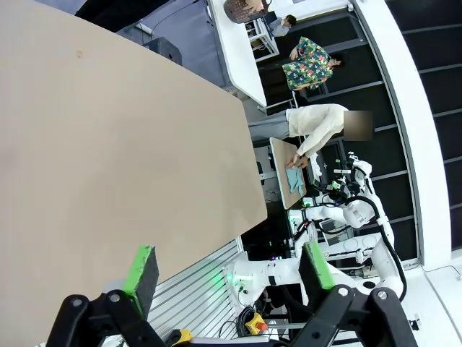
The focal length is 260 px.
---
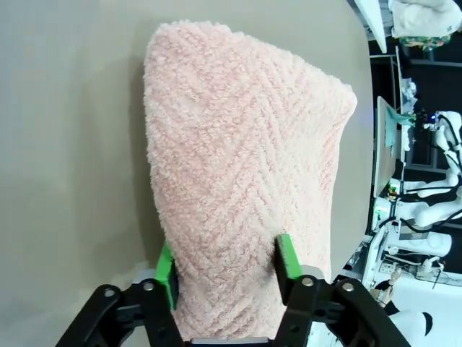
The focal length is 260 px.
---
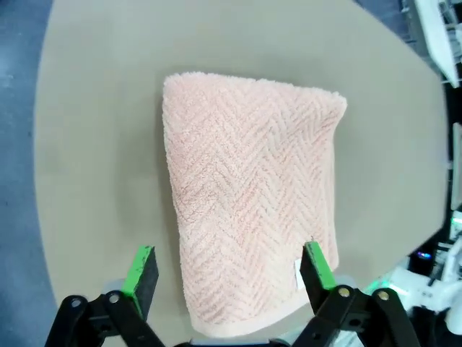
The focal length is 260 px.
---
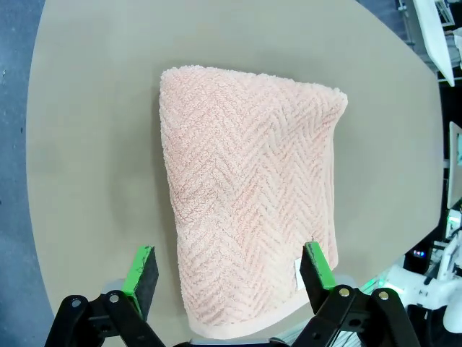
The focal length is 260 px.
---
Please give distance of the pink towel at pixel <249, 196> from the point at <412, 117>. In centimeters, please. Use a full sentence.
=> The straight-line distance between the pink towel at pixel <249, 196> and the point at <412, 117> is 60.0 cm.
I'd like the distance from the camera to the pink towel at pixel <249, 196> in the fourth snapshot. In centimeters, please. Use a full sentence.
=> The distance between the lens and the pink towel at pixel <249, 196> in the fourth snapshot is 23.2 cm.
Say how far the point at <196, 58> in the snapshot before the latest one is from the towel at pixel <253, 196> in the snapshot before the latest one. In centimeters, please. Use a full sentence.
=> The real-world distance between the point at <196, 58> in the snapshot before the latest one and the towel at pixel <253, 196> in the snapshot before the latest one is approximately 15.9 cm.
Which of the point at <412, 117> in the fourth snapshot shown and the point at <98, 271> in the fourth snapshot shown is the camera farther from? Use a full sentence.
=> Measured from the camera, the farther of the point at <412, 117> in the fourth snapshot shown and the point at <98, 271> in the fourth snapshot shown is the point at <412, 117> in the fourth snapshot shown.
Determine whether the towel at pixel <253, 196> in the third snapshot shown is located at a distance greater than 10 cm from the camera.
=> yep
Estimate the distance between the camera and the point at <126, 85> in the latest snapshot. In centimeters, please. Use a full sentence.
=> The camera is separated from the point at <126, 85> in the latest snapshot by 22.0 cm.
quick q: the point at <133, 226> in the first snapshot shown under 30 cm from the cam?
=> nope
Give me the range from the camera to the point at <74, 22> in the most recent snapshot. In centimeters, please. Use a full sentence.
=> Relative to the camera, the point at <74, 22> in the most recent snapshot sits at a depth of 18.5 cm.
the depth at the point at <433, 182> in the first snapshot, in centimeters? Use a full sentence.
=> The z-distance from the camera to the point at <433, 182> in the first snapshot is 320.8 cm.
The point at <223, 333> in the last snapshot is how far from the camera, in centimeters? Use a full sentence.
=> Along the camera's viewing axis, the point at <223, 333> in the last snapshot is 22.4 cm out.
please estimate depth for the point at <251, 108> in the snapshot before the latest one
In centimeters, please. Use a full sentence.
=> The camera depth at the point at <251, 108> in the snapshot before the latest one is 22.6 cm.
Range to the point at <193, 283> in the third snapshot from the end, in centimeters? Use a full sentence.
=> The camera depth at the point at <193, 283> in the third snapshot from the end is 12.0 cm.
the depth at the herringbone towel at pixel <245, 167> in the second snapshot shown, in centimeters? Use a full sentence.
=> The herringbone towel at pixel <245, 167> in the second snapshot shown has a depth from the camera of 12.2 cm.
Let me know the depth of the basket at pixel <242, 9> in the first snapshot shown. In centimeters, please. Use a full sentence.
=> Seen from the camera, the basket at pixel <242, 9> in the first snapshot shown lies at a depth of 132.0 cm.
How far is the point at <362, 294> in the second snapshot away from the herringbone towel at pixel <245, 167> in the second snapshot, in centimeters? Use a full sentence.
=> The point at <362, 294> in the second snapshot and the herringbone towel at pixel <245, 167> in the second snapshot sit about 7.7 cm from each other.
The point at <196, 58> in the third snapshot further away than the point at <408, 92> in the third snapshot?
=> nope
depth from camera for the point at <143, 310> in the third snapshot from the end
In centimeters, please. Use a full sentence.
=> The camera sees the point at <143, 310> in the third snapshot from the end at a depth of 8.8 cm.
